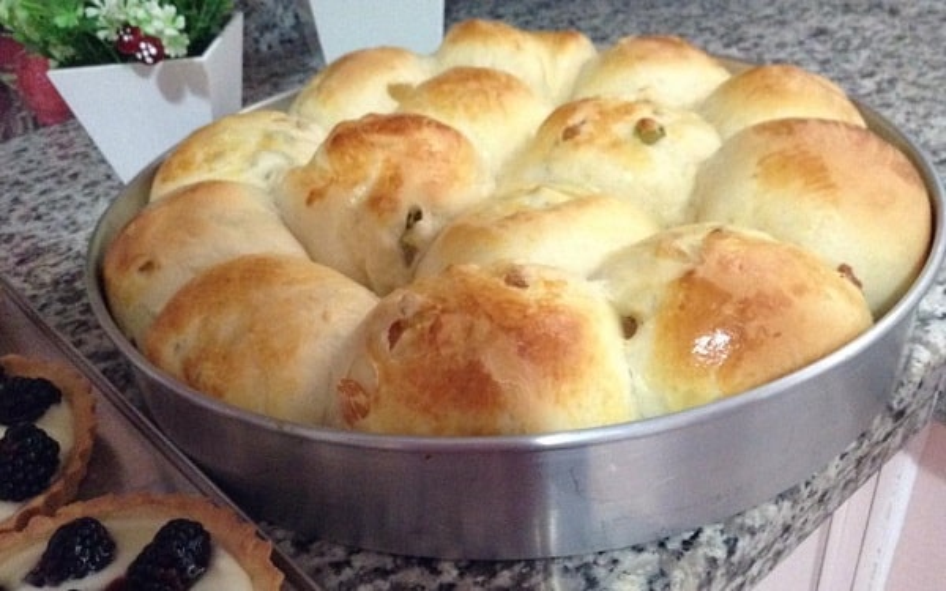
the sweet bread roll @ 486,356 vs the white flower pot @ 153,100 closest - The sweet bread roll.
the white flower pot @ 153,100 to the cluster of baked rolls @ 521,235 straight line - 10 in.
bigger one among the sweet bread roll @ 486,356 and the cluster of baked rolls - The cluster of baked rolls.
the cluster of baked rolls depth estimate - 21 in.
